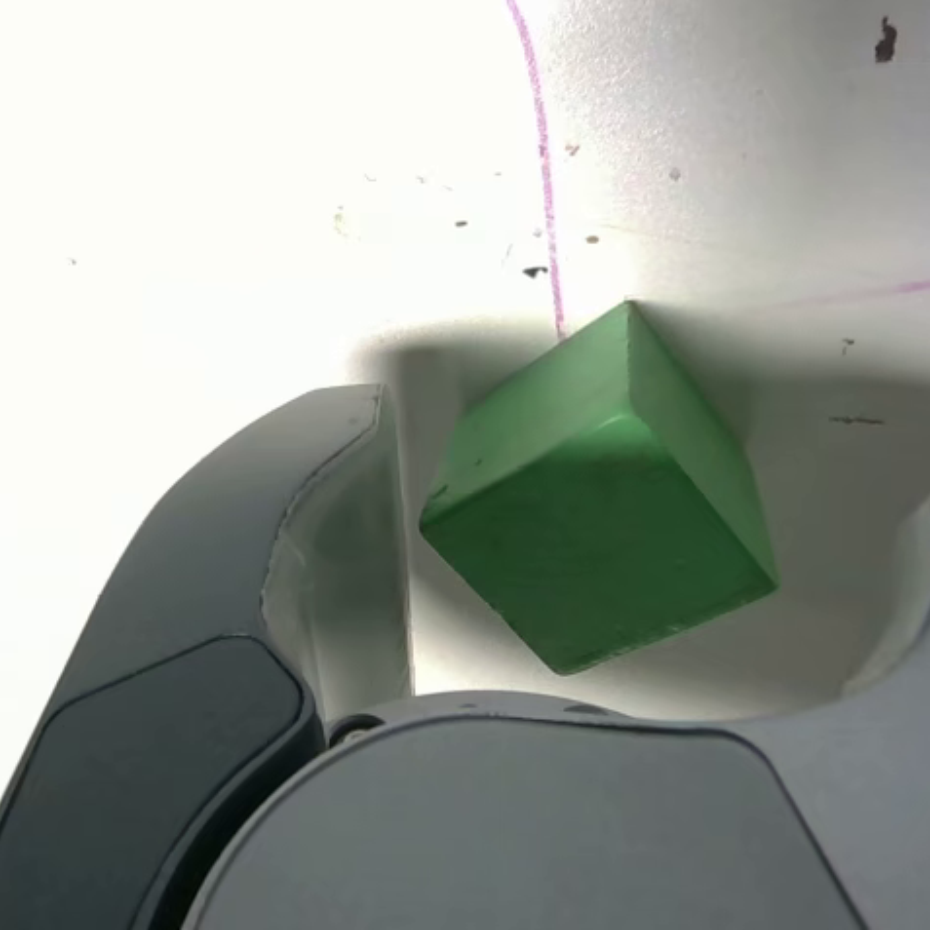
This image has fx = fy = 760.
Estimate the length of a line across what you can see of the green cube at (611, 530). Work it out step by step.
Real span ≈ 5.3 cm
Endpoints: (504, 385), (683, 628)
Span in pixels = √((683 - 504)² + (628 - 385)²) = 302 px
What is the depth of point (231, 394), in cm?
16.8
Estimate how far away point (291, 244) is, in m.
0.146
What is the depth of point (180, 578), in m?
0.083
